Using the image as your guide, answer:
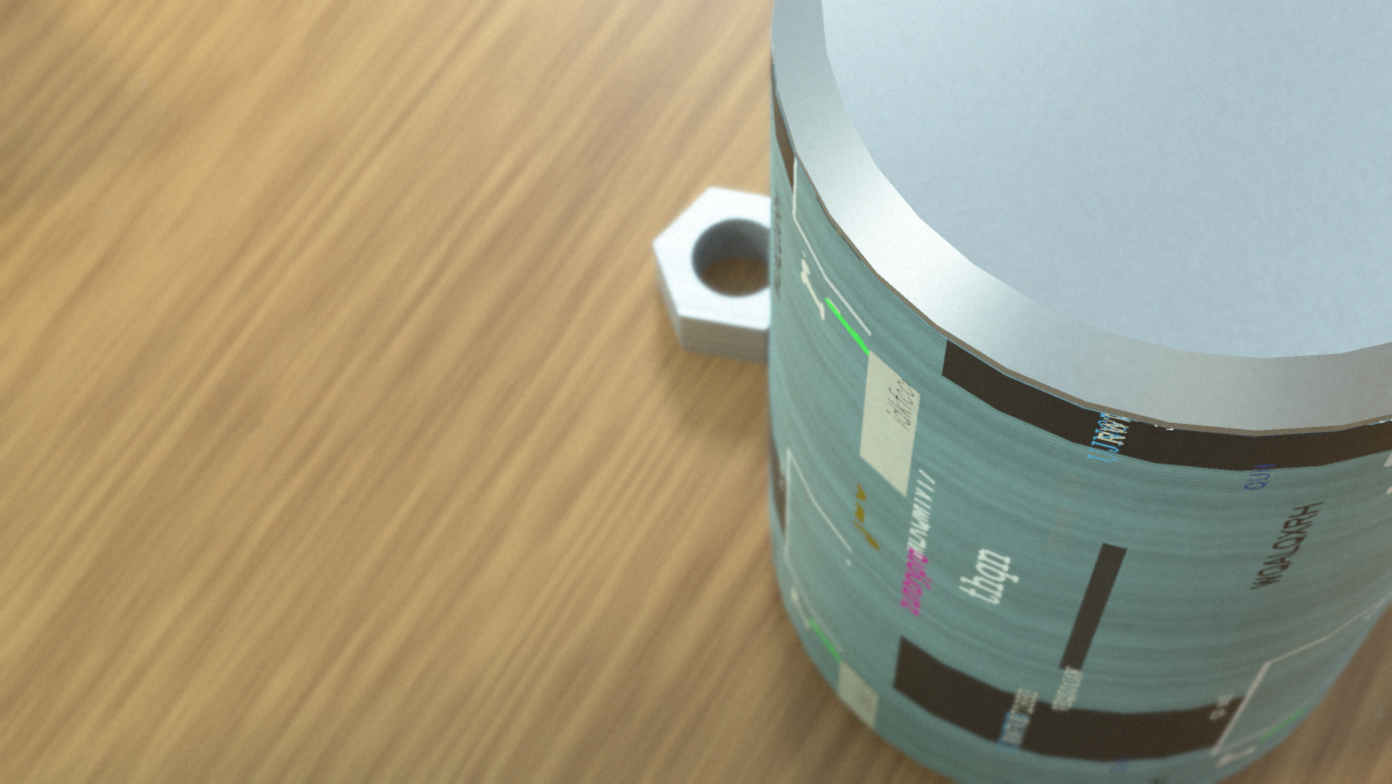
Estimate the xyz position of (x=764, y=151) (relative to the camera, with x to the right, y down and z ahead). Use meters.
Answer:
(0.009, -0.033, 0.302)

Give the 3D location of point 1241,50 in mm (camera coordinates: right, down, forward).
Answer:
(44, -27, 174)

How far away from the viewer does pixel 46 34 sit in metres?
0.314

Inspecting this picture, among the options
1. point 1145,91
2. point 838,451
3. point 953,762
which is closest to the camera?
point 1145,91

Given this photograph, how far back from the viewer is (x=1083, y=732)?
0.229 m

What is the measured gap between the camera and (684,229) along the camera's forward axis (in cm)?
28.5

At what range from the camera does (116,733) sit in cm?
26.6

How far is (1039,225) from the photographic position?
0.550 ft

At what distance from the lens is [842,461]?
0.677 ft

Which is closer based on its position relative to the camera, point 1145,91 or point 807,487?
point 1145,91

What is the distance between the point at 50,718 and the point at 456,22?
11.3 cm

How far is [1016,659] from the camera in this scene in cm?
21.5

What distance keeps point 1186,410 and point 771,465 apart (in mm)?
93

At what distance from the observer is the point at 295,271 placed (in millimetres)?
295

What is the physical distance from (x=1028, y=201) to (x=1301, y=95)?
0.079ft

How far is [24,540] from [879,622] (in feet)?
0.381

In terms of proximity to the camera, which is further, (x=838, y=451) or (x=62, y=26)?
(x=62, y=26)

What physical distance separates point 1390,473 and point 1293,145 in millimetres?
28

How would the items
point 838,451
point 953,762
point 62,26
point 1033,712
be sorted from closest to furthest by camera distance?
point 838,451, point 1033,712, point 953,762, point 62,26

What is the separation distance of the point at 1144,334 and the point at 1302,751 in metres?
0.116

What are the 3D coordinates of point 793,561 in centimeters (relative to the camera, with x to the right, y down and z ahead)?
(1.1, 1.9, 24.8)

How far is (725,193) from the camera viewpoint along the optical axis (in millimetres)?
287

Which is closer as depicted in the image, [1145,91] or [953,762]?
[1145,91]
